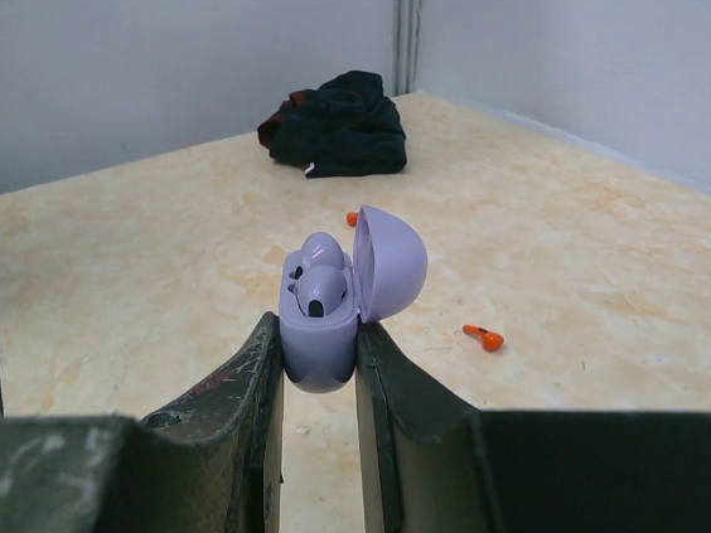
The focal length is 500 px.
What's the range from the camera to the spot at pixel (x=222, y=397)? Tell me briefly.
It's roughly 3.4 inches from the lens.
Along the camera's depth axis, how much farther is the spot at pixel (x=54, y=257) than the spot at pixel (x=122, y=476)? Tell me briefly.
Something like 17.6 inches.
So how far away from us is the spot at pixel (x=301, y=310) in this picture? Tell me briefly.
Its depth is about 5.0 inches.
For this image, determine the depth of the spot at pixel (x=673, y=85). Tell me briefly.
Depth: 22.6 inches.
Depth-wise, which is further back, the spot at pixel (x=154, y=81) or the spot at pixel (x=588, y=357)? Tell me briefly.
The spot at pixel (x=154, y=81) is deeper.
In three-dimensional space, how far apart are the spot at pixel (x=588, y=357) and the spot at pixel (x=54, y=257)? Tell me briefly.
19.4 inches or so.
